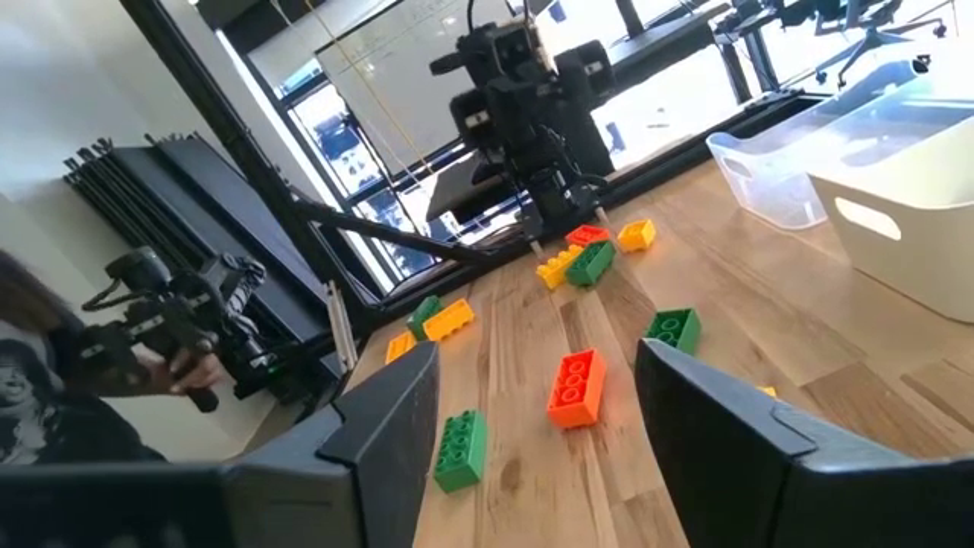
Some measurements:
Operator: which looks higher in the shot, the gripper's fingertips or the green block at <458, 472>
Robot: In the shot, the gripper's fingertips appear higher than the green block at <458, 472>.
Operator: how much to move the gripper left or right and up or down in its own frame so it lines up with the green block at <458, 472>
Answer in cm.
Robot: To line the gripper up with the green block at <458, 472> in its own frame, it should move 4.0 centimetres to the left and 21.4 centimetres down.
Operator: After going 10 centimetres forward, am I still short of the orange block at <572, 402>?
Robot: yep
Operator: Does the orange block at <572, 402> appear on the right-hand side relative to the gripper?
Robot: yep
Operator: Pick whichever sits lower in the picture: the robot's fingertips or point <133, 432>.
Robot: Point <133, 432> is lower in the picture.
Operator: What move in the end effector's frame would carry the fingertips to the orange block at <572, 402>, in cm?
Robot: You'd move 4.5 centimetres to the right, 16.0 centimetres down and 21.2 centimetres forward.
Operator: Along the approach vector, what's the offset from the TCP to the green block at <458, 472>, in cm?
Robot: Looks like 20.0 centimetres.
